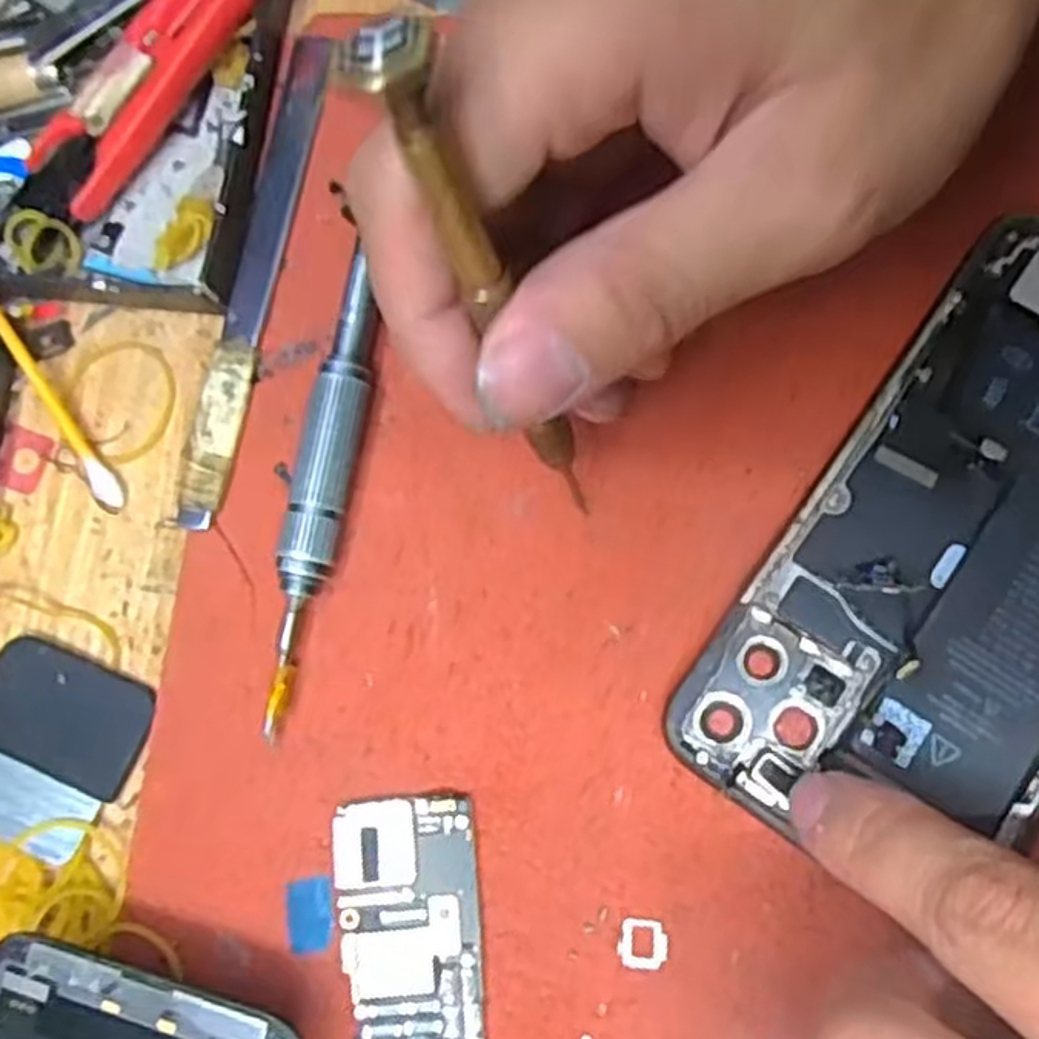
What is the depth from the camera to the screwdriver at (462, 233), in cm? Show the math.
Edge pixels: (408, 15), (578, 507)
Real size across the line of sight ≈ 9.2 cm
Apparent size = √((578 - 408)² + (507 - 15)²) = 521 px
Focal length ≈ 1000 px
Depth = focal length × real size / apparent size = 1000 × 9.2 / 521 = 17.7 cm
